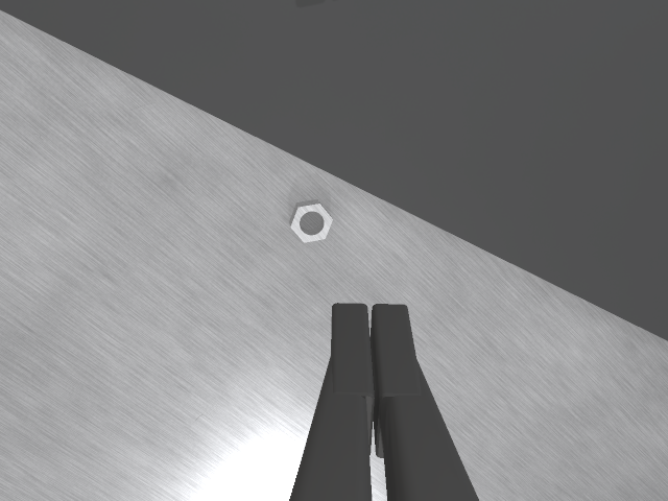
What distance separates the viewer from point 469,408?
256mm

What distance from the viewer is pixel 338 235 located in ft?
0.737

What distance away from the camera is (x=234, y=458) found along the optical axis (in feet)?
0.812

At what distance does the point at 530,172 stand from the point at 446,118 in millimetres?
38

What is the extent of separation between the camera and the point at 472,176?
222 mm

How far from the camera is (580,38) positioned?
212 millimetres

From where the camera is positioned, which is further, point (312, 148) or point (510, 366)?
point (510, 366)

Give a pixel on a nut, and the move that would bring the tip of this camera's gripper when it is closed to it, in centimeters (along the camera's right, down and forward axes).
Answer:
[315,232], offset (-1.5, -2.7, 5.7)

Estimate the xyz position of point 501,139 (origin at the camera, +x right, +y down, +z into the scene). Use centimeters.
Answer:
(5.8, -3.9, 21.9)

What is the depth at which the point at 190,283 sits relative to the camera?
222 millimetres

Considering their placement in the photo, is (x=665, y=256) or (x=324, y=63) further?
(x=665, y=256)

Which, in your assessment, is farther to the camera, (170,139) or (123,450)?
(123,450)

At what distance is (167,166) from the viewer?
20.8 cm

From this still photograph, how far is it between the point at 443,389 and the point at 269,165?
0.114 m

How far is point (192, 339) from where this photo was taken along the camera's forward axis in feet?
0.751

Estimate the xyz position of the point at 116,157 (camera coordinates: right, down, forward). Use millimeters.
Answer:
(-71, -30, 205)

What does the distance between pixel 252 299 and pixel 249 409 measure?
4.6cm

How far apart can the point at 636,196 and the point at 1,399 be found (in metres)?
0.243
